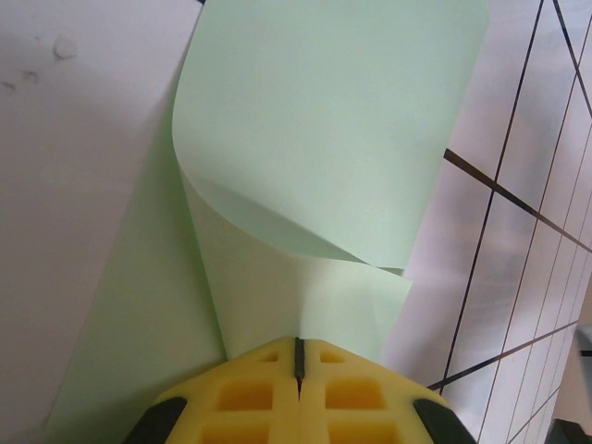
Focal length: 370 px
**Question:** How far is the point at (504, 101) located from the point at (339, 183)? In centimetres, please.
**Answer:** My estimate is 11.7 cm.

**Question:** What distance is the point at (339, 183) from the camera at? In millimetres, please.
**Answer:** Approximately 95 mm.

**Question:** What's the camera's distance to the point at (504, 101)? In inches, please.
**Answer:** The depth is 6.5 in.

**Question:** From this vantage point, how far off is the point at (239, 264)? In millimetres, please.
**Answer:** The camera is 76 mm from the point at (239, 264).

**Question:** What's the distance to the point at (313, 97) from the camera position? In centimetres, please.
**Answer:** It's roughly 8.3 cm from the lens.

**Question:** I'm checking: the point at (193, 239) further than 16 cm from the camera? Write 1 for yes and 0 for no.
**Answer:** 0

